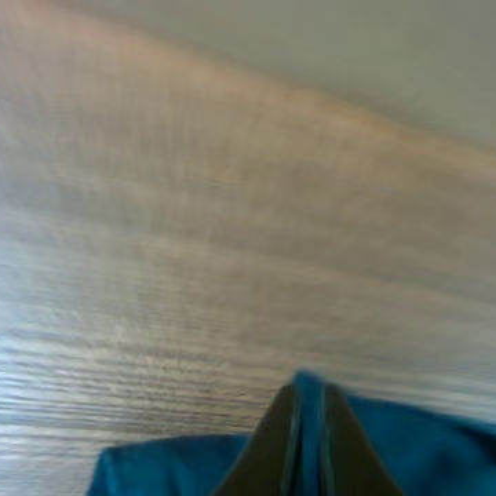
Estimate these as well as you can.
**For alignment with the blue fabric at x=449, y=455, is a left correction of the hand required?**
no

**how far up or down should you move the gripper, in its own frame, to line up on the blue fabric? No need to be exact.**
Estimate: 85 mm down.

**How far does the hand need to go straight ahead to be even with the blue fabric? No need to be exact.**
57 mm forward.

